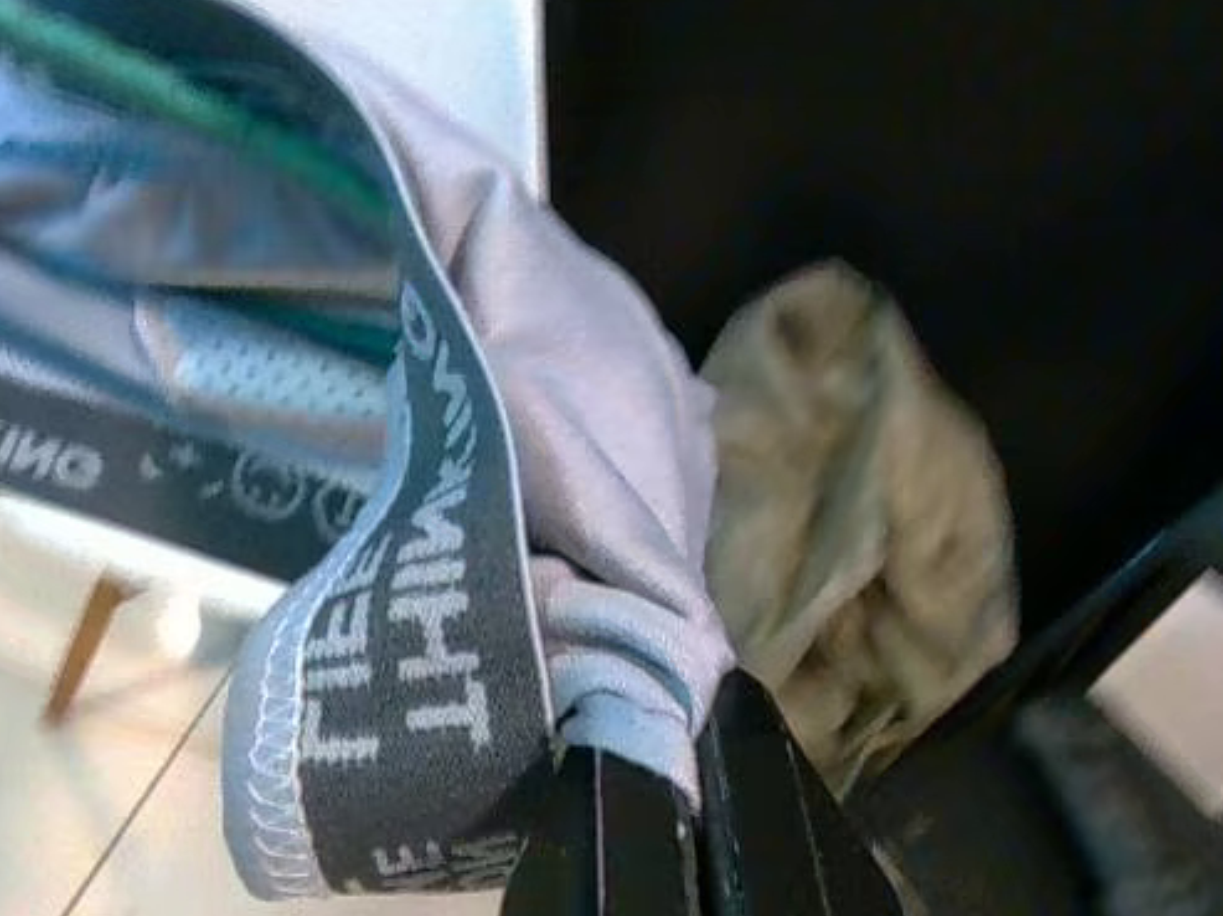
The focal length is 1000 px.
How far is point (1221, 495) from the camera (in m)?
0.810
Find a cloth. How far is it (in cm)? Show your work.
Location: (859, 552)
Edges: (719, 341), (963, 691)
Apparent size = sqrt((963 - 719)^2 + (691 - 341)^2) = 427 px
True size: about 38.5 cm
Distance from the camera = focal length * true size / apparent size = 1000 * 38.5 / 427 = 90.2 cm
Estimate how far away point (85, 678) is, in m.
1.077
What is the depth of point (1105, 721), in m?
0.877
